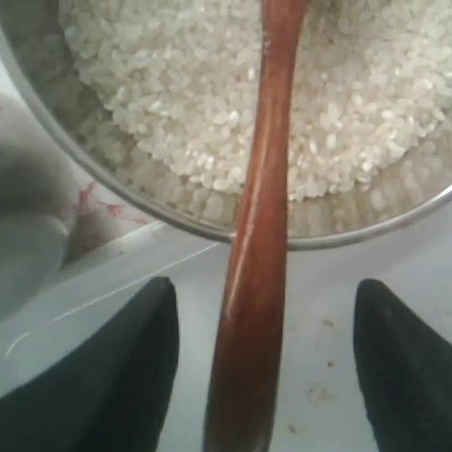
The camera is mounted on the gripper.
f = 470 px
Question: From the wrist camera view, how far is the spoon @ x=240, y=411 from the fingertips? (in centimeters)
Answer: About 2.6 cm

